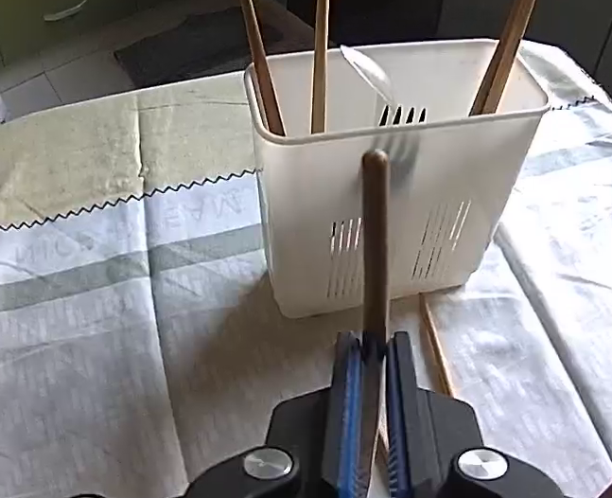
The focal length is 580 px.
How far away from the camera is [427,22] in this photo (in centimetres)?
127.9

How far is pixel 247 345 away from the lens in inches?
14.13

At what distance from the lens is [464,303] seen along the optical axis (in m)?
0.377

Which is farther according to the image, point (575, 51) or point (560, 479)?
point (575, 51)

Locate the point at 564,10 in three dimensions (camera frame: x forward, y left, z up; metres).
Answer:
(0.951, -0.479, 0.445)

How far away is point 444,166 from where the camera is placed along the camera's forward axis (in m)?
0.274

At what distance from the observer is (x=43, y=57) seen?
1645mm

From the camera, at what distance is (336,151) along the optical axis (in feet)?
0.820

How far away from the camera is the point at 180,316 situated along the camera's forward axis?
0.369 meters

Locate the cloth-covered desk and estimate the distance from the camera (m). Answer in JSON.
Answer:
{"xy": [90, 309], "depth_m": 0.371}

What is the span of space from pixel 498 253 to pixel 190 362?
0.736 ft

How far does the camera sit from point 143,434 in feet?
1.052

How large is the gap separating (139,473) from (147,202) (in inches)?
8.00

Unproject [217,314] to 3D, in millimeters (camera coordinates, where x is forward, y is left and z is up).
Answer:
(371, 57, -42)

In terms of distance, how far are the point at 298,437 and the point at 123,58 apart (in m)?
1.837

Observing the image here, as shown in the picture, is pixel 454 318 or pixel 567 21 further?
pixel 567 21

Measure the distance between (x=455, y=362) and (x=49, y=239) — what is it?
29.8 centimetres

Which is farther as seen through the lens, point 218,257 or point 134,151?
point 134,151

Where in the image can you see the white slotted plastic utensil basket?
[402,204]
